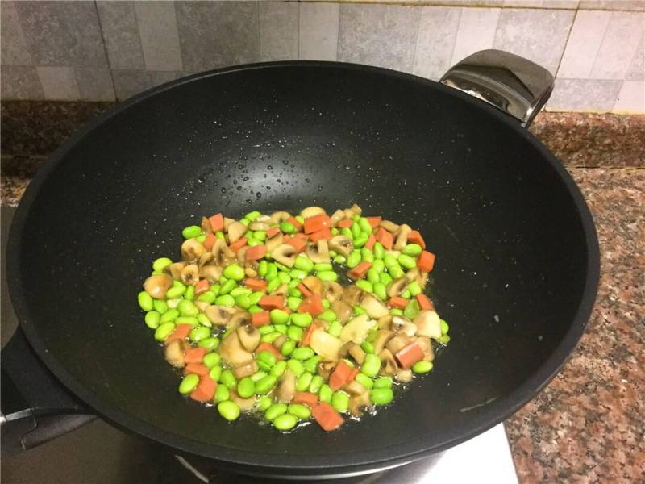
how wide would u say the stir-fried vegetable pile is 7.5 inches
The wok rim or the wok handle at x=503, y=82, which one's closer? That's the wok rim.
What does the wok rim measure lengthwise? Roughly 11.1 inches.
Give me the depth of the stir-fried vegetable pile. The stir-fried vegetable pile sits about 23.8 inches away.
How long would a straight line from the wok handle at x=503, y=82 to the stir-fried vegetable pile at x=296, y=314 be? Roughly 7.9 inches in a straight line.
